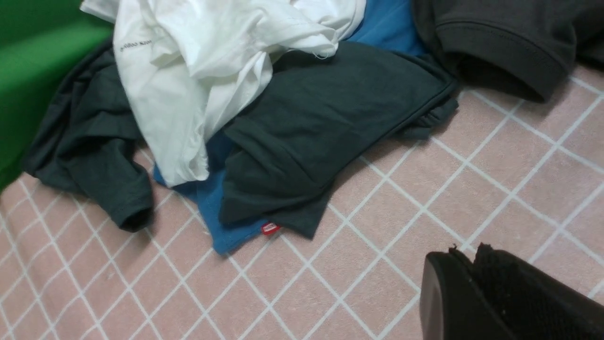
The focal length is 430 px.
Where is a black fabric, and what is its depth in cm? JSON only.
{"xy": [336, 102], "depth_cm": 34.4}
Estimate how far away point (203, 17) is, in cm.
39.0
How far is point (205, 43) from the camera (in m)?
0.37
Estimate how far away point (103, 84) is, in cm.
45.0
